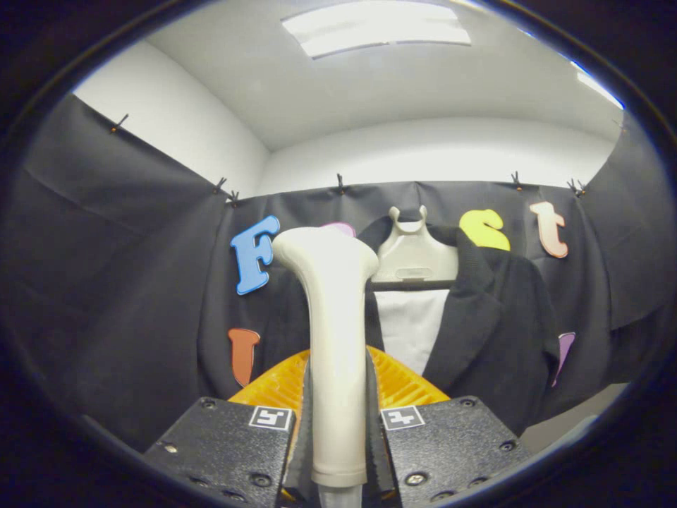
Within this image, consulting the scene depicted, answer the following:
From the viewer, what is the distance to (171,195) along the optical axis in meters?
0.695

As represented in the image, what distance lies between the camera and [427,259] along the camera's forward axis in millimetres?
296

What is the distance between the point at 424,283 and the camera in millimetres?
276

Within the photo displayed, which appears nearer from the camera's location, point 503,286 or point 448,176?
point 503,286

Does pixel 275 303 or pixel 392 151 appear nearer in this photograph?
pixel 275 303

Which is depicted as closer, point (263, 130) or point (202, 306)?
point (202, 306)

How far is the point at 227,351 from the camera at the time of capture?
0.745m

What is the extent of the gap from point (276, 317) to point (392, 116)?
1915 millimetres

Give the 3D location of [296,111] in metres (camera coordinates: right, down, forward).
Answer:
(-0.360, -1.381, 1.521)

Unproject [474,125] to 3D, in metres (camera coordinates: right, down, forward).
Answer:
(0.956, -1.054, 1.122)

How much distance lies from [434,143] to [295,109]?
1172 millimetres

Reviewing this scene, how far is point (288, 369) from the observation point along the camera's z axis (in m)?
0.105

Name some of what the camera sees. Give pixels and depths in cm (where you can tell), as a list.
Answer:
- garment steamer [336,353]: 10.9 cm
- white hanger [414,257]
- dark jacket [491,331]: 20.2 cm
- white panel [411,328]: 24.4 cm

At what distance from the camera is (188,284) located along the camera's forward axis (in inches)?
29.06

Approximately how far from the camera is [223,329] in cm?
76.8

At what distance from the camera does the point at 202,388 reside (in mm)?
625

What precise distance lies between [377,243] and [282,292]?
16.0 centimetres

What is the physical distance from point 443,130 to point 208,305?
1.785 meters
